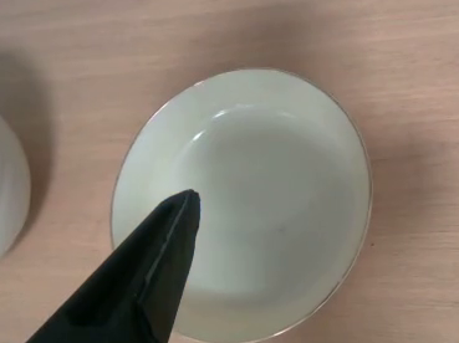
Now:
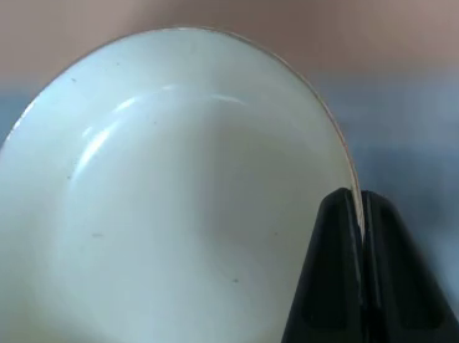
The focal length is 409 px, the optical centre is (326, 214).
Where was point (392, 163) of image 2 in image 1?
hidden
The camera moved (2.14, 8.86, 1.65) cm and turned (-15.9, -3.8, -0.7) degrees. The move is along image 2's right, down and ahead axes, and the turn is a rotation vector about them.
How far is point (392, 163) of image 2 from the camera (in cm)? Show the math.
Same point in image 1: hidden, so can't triangulate
Depth by eye ≈ 94.7 cm
